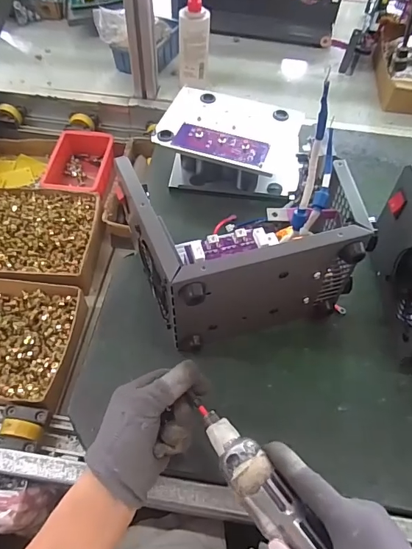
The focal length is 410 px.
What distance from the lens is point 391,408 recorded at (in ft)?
1.520

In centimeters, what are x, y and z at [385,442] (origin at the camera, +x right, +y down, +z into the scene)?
(19.3, 18.1, 44.6)

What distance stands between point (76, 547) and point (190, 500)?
0.121 metres

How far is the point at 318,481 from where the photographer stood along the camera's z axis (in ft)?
1.018

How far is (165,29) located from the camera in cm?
78.9

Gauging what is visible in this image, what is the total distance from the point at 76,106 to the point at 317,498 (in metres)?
0.764

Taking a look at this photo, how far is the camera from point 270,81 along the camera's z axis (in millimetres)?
855

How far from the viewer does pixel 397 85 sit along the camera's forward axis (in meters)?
0.735

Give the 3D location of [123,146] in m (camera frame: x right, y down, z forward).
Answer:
(-0.151, -0.234, 0.756)

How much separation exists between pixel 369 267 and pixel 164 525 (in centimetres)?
43.1

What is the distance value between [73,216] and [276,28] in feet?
2.051

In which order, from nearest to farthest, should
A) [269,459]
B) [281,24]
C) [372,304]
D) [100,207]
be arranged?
[269,459] → [372,304] → [100,207] → [281,24]

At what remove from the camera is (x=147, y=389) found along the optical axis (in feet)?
1.202

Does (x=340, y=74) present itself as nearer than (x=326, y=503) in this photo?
No

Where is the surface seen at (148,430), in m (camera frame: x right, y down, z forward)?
(-0.049, 0.134, 0.352)

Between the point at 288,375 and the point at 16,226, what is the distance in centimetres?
47.5

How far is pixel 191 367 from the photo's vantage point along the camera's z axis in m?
0.373

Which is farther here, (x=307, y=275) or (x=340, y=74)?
(x=340, y=74)

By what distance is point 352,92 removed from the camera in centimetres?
79.3

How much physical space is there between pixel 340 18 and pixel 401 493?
3.810 ft

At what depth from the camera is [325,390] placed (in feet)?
1.547

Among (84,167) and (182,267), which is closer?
(182,267)

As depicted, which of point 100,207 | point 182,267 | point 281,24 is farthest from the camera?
point 281,24
